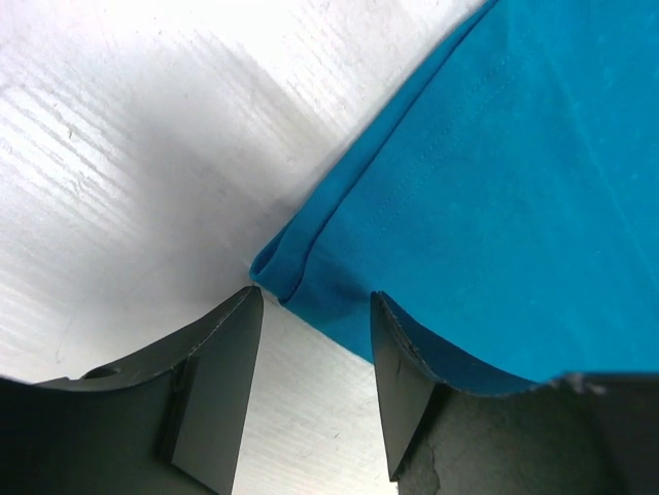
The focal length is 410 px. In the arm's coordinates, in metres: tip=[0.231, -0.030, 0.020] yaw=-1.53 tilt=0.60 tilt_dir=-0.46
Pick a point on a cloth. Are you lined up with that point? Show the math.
Cloth: at (495, 200)
Going straight down, the gripper lands at: (309, 290)
Offset right in the image ≈ 0.079 m
Offset up in the image ≈ 0.031 m
Image right, in the arm's axes = (cos(yaw), sin(yaw)) = (cos(-1.53), sin(-1.53)) = (0.041, -0.999)
Image up, in the arm's axes = (-sin(yaw), cos(yaw)) = (0.999, 0.041)
Move = offset right · image right + offset up · image up = 0.079 · (0.041, -0.999) + 0.031 · (0.999, 0.041) = (0.034, -0.078) m
Target = tip + move = (0.231, -0.030) + (0.034, -0.078) = (0.265, -0.108) m
Length of the move = √(0.034² + (-0.078)²) = 0.085 m
Lined up (within 0.02 m)? 0.085 ≥ 0.02, so no
